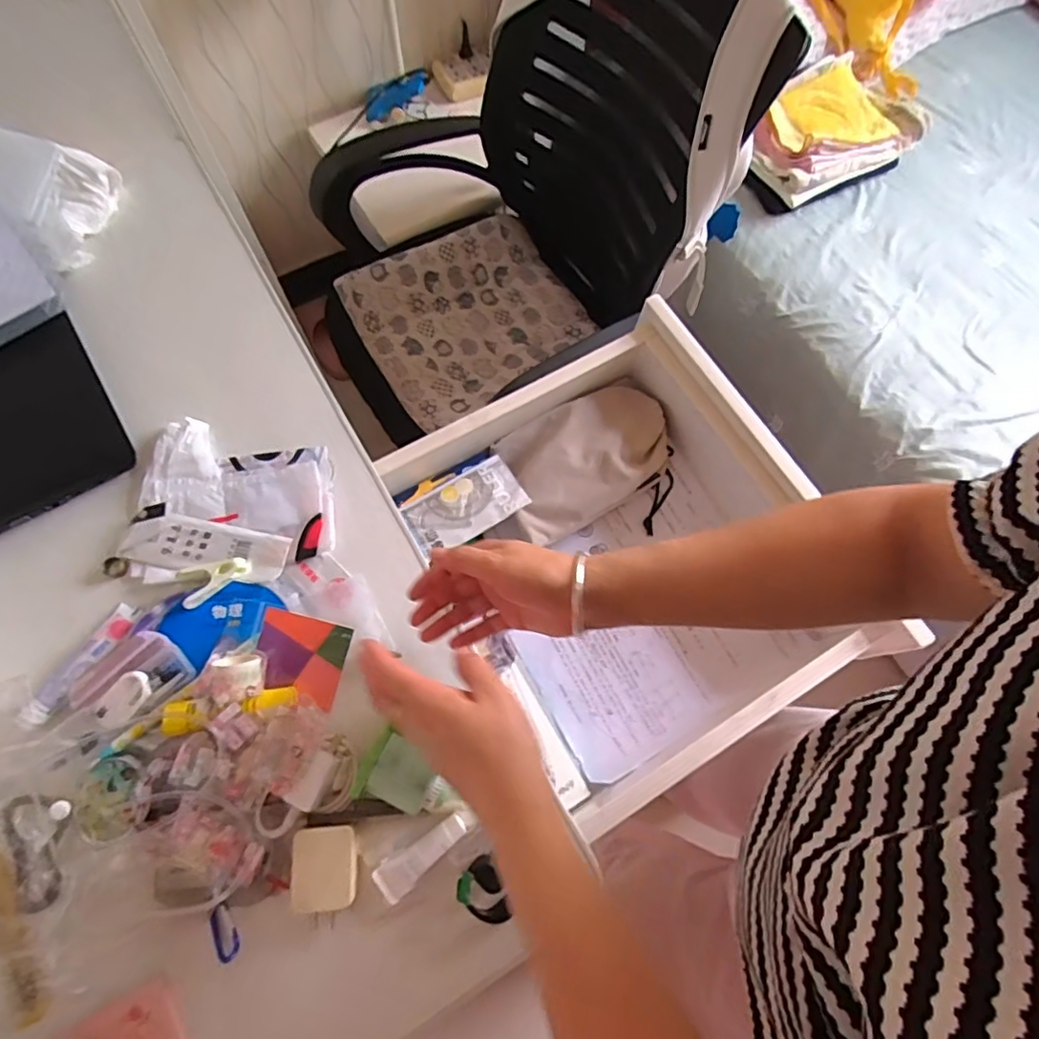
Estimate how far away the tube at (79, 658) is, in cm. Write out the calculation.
Opposite edges: (135, 608), (21, 725)
Actual size: about 13.7 cm
Apparent size = sqrt((135 - 21)^2 + (725 - 608)^2) = 163 px
Focal length: about 590 px
Depth = focal length * actual size / apparent size = 590 * 13.7 / 163 = 49.6 cm
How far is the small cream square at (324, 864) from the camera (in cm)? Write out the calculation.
Opposite edges: (324, 826), (324, 914)
Actual size: about 6.6 cm
Apparent size = 914 - 826 = 88 px
Depth = focal length * actual size / apparent size = 590 * 6.6 / 88 = 44.2 cm
